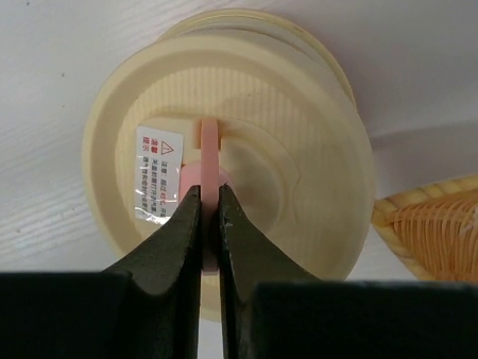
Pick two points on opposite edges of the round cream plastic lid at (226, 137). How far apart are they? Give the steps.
Physical span ≈ 10.5 cm
Edge pixels: (88, 120), (371, 155)
Apparent span = sqrt((371 - 88)^2 + (155 - 120)^2) = 285 px
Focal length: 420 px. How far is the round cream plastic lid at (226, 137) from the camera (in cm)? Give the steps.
Distance = focal length * physical span / apparent span = 420 * 10.5 / 285 = 15.5 cm
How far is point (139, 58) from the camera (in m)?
0.15
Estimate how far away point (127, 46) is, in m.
0.25
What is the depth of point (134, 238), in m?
0.17
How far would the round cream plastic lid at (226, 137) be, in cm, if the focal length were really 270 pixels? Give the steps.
Distance = focal length * physical span / apparent span = 270 * 10.5 / 285 = 9.9 cm
